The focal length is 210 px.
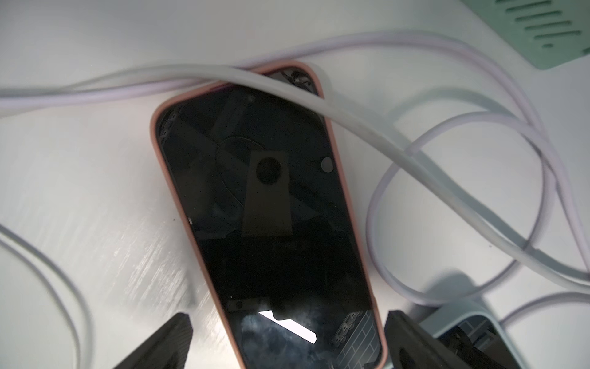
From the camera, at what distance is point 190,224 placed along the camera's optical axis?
9.5 centimetres

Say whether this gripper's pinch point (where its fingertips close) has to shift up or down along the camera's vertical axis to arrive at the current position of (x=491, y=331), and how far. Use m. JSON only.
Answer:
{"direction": "down", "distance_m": 0.020}

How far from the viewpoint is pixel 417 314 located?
0.117 meters

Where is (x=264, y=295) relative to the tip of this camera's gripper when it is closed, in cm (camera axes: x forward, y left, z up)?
(0.7, 1.2, 0.3)

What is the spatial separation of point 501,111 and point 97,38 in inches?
7.56

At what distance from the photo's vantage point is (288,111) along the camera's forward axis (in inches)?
3.71

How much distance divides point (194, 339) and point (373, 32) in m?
0.164

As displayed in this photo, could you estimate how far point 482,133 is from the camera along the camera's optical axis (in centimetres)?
10.8

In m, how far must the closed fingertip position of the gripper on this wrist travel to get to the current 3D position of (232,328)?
0.031

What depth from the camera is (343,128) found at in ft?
0.328

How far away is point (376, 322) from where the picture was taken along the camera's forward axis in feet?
0.363

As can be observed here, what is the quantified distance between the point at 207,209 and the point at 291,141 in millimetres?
49

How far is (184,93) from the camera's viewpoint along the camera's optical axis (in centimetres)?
8.9

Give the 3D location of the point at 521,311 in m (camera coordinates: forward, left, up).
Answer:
(0.125, -0.141, -0.067)

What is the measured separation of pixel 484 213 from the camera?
0.114 meters

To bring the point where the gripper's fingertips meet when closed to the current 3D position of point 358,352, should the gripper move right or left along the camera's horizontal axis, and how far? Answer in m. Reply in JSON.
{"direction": "right", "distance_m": 0.037}

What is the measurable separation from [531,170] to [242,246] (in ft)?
0.526

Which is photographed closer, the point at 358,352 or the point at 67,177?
the point at 67,177

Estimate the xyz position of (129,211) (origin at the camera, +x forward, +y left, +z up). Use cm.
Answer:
(9.4, 7.3, -0.7)

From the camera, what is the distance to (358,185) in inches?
4.11

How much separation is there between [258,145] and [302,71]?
0.037 m

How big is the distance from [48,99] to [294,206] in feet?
0.365

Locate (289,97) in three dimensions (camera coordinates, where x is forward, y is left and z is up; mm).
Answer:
(93, 0, 40)
